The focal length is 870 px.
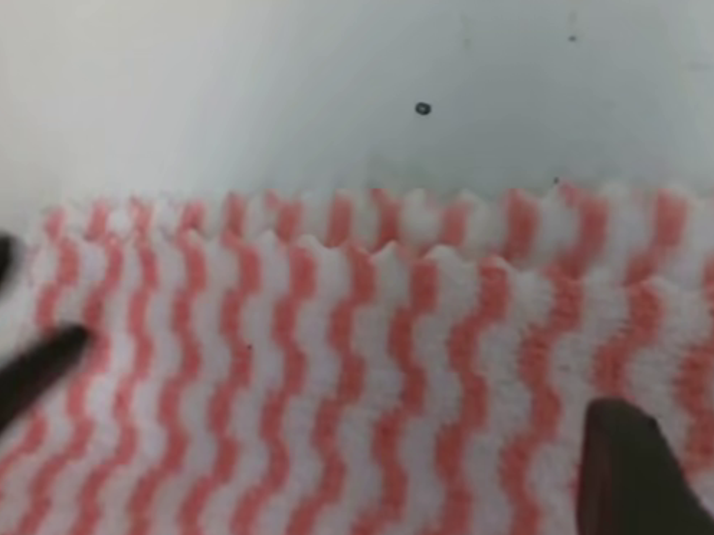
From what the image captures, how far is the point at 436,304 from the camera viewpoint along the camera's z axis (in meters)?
0.191

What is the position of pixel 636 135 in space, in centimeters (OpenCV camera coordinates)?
(5.8, -2.7, 18.1)

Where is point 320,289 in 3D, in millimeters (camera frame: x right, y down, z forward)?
(-9, 5, 204)

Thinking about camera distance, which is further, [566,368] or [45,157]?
[45,157]

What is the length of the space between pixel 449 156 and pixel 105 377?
0.347 ft

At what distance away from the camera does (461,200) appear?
19.5 cm

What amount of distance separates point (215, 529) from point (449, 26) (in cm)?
13.0

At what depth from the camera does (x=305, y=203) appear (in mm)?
213

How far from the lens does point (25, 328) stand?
0.246 metres

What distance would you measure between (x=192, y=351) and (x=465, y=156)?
82mm

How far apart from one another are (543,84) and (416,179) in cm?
3.5

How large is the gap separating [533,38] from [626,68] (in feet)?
0.073

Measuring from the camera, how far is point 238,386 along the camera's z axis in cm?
21.0

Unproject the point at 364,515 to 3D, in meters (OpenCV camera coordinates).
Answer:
(0.002, 0.054, 0.190)

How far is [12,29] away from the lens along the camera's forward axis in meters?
0.269

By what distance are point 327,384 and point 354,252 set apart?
1.22 inches

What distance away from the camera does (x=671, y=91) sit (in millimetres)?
179

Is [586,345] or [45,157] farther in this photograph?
[45,157]

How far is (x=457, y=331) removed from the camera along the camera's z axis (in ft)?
0.617

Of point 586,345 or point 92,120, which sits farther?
point 92,120

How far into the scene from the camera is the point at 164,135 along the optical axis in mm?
236
